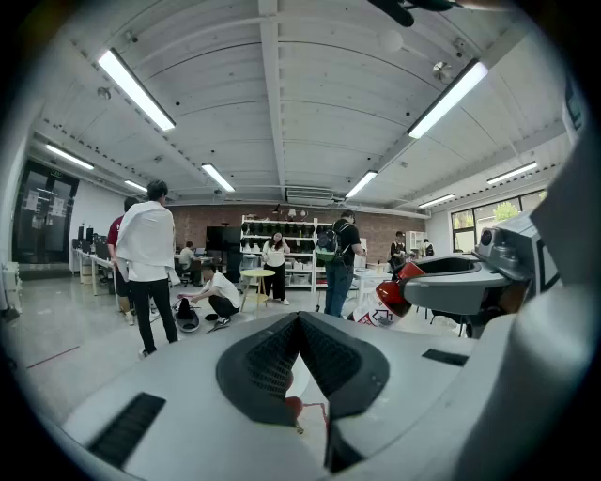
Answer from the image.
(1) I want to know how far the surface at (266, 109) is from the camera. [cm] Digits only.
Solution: 145.7
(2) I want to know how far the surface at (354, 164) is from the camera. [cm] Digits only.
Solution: 272.4
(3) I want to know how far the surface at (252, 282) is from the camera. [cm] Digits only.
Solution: 375.7
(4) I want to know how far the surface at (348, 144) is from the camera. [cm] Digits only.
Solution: 211.1
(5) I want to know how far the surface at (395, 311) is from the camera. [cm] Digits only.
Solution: 12.5
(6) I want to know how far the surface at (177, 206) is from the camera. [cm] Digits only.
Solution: 432.0
